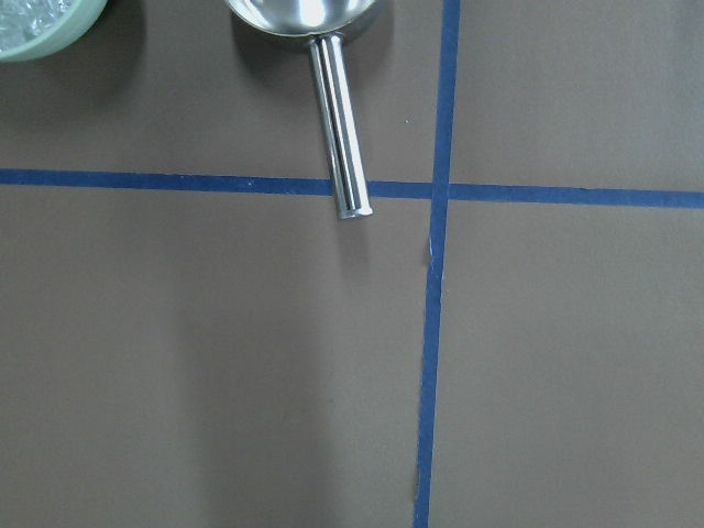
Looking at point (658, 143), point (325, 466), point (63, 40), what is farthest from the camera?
point (325, 466)

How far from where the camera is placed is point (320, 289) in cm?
32.3

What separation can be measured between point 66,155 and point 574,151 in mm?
314

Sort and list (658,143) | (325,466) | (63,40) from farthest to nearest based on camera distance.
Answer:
(325,466) → (658,143) → (63,40)

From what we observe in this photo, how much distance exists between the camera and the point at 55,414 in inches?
13.39

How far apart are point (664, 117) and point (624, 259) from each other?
0.09 metres

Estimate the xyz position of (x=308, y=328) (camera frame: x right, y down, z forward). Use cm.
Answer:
(-2.9, 4.2, 32.6)

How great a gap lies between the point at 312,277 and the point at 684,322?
0.23 meters

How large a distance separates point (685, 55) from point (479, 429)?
0.847ft

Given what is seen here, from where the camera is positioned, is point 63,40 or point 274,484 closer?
point 63,40

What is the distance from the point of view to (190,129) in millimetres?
314

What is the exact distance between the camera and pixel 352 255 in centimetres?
31.9

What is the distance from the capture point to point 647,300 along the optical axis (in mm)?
314

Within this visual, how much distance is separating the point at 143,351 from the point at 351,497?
0.17m

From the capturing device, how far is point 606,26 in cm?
29.7

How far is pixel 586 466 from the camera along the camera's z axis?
32.8cm

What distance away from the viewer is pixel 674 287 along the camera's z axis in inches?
12.32

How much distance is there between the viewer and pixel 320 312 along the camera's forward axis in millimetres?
324

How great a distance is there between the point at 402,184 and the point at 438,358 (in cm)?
11.2

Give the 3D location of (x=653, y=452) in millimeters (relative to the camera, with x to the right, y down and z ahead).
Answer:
(193, 122, 325)

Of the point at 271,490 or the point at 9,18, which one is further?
the point at 271,490

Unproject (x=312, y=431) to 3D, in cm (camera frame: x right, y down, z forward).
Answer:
(-2.7, 11.1, 33.4)

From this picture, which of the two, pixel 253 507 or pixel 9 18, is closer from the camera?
pixel 9 18
